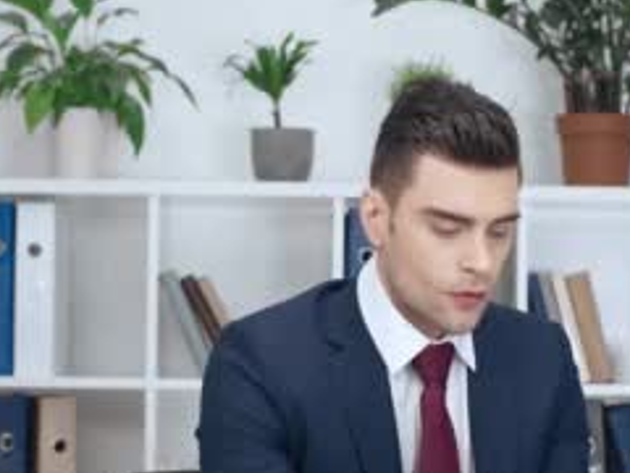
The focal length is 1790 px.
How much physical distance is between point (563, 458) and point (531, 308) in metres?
1.13

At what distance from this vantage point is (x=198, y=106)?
372 cm

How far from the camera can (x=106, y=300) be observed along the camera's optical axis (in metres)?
3.70

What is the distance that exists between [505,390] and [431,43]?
4.95 ft

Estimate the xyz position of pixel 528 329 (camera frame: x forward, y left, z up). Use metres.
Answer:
(2.47, -0.30, -0.13)

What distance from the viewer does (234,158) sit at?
12.2 ft

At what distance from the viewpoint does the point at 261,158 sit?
3492mm

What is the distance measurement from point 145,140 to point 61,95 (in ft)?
1.05

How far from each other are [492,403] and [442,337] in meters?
0.11

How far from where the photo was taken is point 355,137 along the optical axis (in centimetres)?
372

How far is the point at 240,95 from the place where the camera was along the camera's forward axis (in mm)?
3721

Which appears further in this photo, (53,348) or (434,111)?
(53,348)

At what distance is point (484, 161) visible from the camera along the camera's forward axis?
224 cm

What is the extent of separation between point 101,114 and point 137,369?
55 centimetres

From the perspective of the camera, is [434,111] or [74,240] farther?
[74,240]

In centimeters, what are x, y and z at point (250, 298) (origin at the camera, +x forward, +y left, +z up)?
(370, 13, -13)

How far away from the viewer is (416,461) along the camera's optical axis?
7.60 ft

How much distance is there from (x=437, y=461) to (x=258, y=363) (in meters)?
0.26

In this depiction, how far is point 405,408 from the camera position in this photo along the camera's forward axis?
2363mm

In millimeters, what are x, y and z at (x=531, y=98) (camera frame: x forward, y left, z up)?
(3738, -451, 287)

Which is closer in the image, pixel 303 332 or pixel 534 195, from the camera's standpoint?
pixel 303 332
